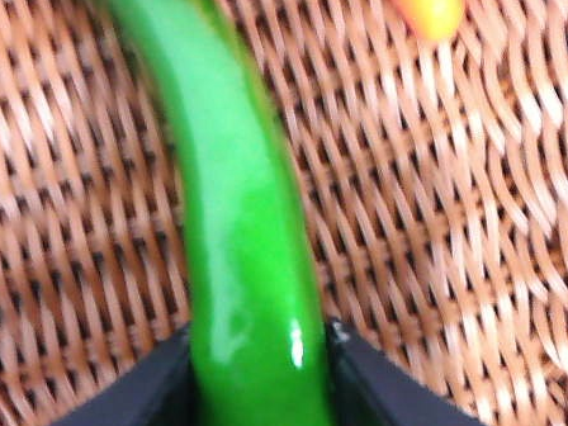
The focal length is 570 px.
<question>Depth estimate for the point at (346,354), please.</question>
<answer>108 mm</answer>
<question>Please compare the point at (211,378) and the point at (367,102) and say which is nearer to the camera.</question>
<answer>the point at (211,378)</answer>
<question>Depth estimate for the point at (119,193), please.</question>
<answer>151 mm</answer>
<question>Check whether the distance from the camera to the point at (515,39) exceeds 70 mm.</question>
<answer>yes</answer>
